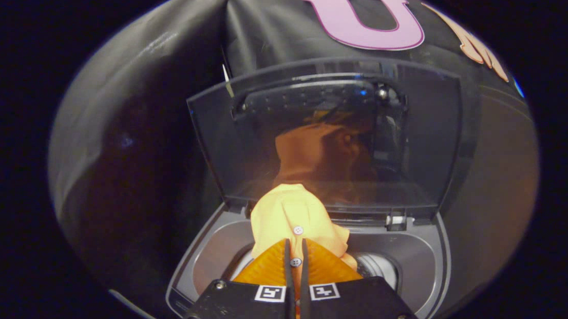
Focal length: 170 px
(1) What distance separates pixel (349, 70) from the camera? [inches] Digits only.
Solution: 5.0
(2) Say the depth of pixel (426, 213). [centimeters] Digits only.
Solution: 17.1
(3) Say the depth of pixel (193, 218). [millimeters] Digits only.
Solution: 305
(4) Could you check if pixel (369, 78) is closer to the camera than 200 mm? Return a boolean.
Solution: true
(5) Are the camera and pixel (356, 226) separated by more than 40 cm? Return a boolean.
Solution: false
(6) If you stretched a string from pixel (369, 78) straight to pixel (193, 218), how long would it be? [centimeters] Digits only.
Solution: 40.0
